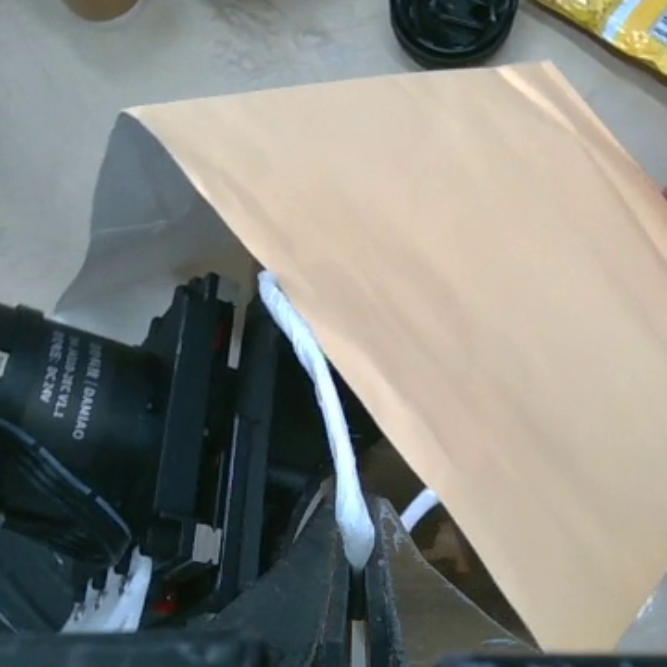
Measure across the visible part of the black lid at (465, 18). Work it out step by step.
Actual span ~ 8.5 cm
Edge pixels: (391, 18), (514, 18)
Span in the image = 514 - 391 = 123 px
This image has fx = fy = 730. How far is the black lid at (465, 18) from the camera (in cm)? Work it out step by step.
Distance from the camera = focal length * actual span / span in the image = 730 * 8.5 / 123 = 50.4 cm
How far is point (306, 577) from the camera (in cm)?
9.8
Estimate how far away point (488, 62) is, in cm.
52.5
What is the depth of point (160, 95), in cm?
55.0
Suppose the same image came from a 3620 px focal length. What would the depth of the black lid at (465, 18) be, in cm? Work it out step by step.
Distance from the camera = focal length * actual span / span in the image = 3620 * 8.5 / 123 = 250.2 cm
